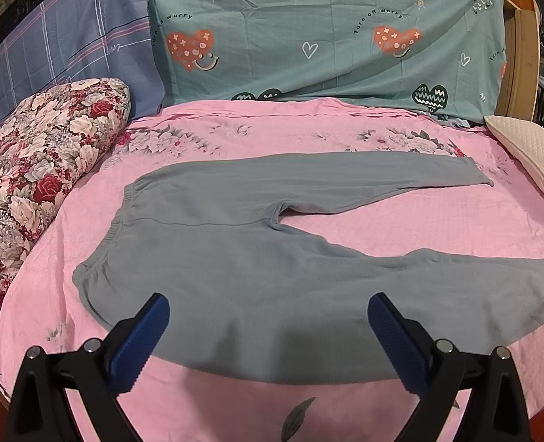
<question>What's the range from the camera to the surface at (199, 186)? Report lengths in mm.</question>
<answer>It's 352 mm away.</answer>
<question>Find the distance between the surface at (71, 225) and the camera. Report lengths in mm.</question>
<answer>It's roughly 309 mm from the lens.</answer>
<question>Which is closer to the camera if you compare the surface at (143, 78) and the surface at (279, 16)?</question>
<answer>The surface at (279, 16), it seems.</answer>
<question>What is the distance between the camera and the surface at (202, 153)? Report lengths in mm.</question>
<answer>Depth: 454 mm.</answer>
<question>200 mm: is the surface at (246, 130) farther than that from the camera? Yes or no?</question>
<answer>yes</answer>
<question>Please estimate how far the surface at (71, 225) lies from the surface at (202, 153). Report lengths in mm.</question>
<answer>About 286 mm.</answer>
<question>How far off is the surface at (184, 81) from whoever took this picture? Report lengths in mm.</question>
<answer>627 mm, roughly.</answer>
